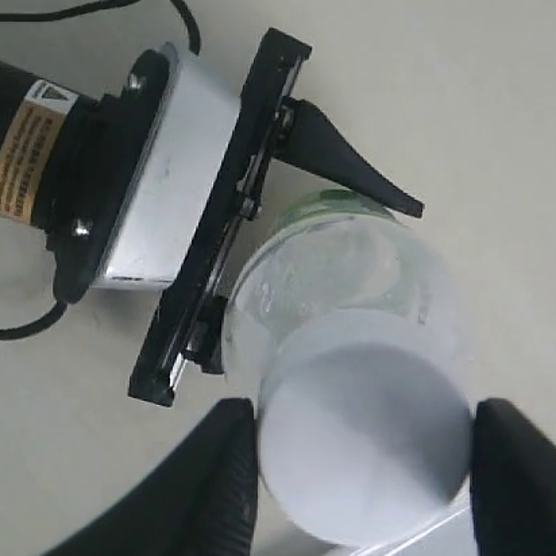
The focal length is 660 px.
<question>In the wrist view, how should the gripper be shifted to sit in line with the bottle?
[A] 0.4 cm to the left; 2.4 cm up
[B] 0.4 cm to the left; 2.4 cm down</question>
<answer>A</answer>
